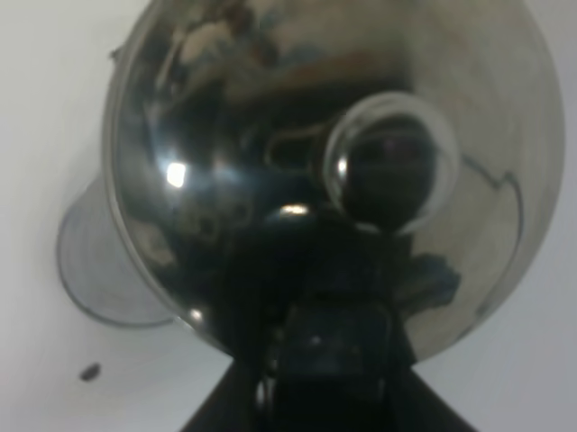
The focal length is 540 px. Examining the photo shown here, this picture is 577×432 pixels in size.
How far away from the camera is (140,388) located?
277 mm

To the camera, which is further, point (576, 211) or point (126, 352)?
point (576, 211)

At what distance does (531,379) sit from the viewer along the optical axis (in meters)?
0.386

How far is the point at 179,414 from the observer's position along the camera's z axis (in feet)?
0.986

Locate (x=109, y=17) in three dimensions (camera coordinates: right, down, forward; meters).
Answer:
(-0.063, -0.072, 0.194)

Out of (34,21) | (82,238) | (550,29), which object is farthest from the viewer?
(550,29)

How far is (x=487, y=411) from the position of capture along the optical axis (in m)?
0.398

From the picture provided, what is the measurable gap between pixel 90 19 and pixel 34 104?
3.6cm

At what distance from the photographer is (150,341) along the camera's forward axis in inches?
10.55

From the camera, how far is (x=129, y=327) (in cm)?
25.8

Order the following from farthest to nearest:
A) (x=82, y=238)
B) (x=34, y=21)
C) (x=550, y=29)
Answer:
(x=550, y=29)
(x=82, y=238)
(x=34, y=21)

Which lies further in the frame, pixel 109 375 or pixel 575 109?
pixel 575 109

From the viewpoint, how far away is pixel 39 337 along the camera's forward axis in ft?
0.768

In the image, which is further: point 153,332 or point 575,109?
point 575,109

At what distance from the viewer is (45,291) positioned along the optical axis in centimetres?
22.6

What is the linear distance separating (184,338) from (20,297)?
85 millimetres

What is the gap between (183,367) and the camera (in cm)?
28.7

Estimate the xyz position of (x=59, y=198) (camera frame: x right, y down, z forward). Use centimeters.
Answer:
(-8.8, -0.8, 21.3)

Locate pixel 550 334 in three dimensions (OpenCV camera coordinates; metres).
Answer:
(0.182, 0.079, 0.378)

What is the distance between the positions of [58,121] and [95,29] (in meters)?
0.036

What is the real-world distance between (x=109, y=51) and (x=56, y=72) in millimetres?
20

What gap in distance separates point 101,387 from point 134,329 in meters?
0.033

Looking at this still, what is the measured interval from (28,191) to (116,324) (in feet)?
0.256
